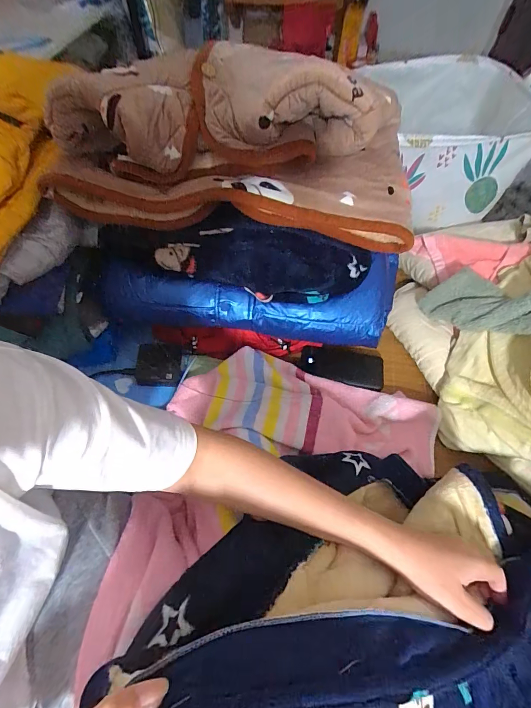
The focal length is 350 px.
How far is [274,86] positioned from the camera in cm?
36.6

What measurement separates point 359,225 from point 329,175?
73 millimetres

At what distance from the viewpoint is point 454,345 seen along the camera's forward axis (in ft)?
2.153

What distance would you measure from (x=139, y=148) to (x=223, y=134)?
0.358ft

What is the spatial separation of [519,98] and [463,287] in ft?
2.008

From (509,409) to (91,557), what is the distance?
0.589 meters

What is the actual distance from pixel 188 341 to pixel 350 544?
17.52 inches

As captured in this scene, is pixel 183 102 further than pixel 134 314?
No

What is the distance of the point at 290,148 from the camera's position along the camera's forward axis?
410 mm

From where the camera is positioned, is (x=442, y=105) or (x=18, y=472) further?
(x=442, y=105)

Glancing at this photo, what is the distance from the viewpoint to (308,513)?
34.2 cm

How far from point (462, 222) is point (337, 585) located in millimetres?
873

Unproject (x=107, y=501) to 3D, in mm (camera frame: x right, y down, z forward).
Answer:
(-186, 174, 416)

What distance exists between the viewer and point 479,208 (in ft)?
2.826

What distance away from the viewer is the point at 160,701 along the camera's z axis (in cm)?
19.4

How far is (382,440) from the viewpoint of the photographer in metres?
0.595

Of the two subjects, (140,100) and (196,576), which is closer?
(196,576)

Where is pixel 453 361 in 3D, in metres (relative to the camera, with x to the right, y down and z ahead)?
(0.349, 0.014, 0.655)

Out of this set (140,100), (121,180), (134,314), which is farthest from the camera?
(134,314)

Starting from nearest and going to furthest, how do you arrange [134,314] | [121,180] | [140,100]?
[140,100] < [121,180] < [134,314]

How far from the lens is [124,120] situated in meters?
0.398

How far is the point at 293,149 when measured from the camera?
41.2cm

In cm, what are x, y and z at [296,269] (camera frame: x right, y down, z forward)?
(4.5, -12.2, 51.2)
